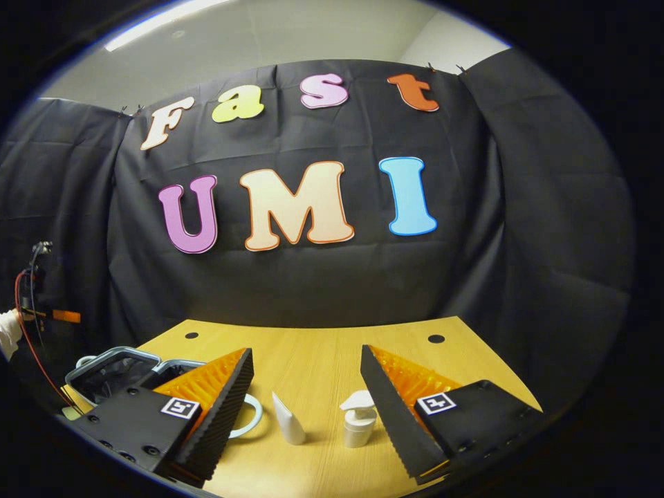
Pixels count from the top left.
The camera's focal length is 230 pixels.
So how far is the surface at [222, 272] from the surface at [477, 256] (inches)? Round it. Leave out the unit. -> 40
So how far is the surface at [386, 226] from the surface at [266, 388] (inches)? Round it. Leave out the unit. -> 27
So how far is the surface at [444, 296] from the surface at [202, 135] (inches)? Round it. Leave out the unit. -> 51
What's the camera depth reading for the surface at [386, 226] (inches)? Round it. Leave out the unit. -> 30
